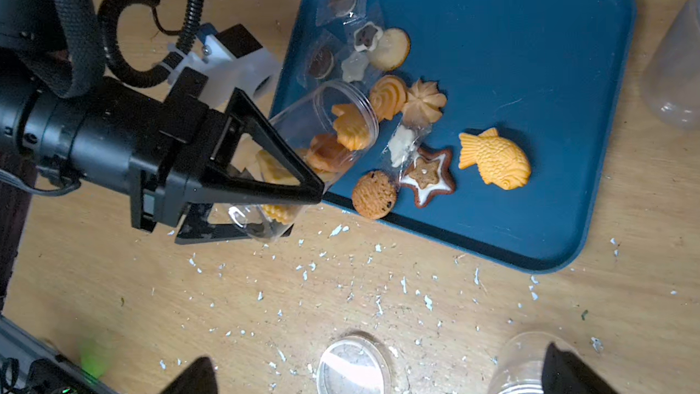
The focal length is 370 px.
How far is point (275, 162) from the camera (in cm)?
23.0
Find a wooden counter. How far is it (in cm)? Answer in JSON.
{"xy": [698, 238], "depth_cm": 24.3}
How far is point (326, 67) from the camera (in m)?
0.376
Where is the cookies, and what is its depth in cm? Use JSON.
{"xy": [495, 158], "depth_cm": 28.4}
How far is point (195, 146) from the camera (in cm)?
18.9
